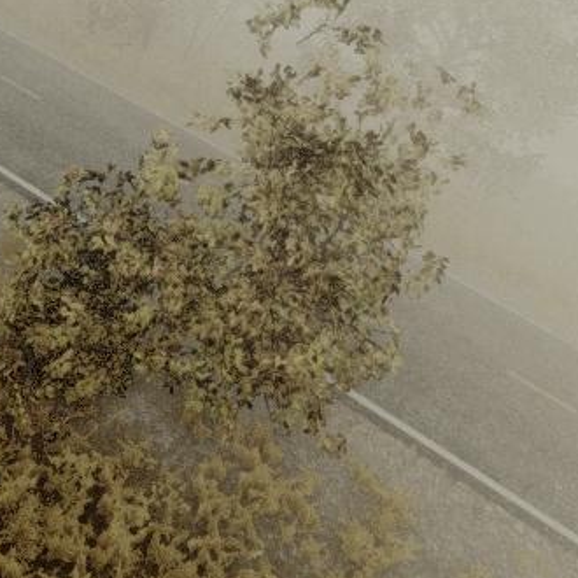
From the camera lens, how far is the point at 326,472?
370 inches

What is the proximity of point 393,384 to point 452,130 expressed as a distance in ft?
34.2

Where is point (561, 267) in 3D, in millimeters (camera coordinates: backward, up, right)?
(-22161, 1065, 9524)

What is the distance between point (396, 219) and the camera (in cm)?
711

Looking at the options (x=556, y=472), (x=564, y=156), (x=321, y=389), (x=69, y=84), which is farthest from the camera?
(x=564, y=156)

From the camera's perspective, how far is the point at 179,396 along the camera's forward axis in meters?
9.06

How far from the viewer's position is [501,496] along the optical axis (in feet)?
35.2

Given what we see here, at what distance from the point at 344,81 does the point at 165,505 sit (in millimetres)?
5795

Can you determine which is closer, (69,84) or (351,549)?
(351,549)

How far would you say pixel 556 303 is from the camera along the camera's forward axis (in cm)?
1918

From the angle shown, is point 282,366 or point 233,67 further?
point 233,67

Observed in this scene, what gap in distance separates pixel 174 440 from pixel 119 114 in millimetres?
10907

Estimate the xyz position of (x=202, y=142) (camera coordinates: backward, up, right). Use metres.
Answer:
(-16.92, 4.62, -2.74)

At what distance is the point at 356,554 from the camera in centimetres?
812

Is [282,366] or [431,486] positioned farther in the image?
[431,486]

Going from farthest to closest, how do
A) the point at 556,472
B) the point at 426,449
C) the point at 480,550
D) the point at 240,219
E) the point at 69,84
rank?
1. the point at 69,84
2. the point at 556,472
3. the point at 426,449
4. the point at 480,550
5. the point at 240,219

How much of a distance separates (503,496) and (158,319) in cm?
725

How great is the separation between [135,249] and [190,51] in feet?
73.4

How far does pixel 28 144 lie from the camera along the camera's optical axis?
12179 mm

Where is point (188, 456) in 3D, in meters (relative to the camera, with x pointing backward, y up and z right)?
(-8.35, -2.29, -1.49)

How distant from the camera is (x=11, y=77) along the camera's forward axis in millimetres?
14375

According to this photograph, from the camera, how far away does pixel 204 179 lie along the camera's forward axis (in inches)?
579

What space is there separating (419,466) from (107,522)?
17.7ft
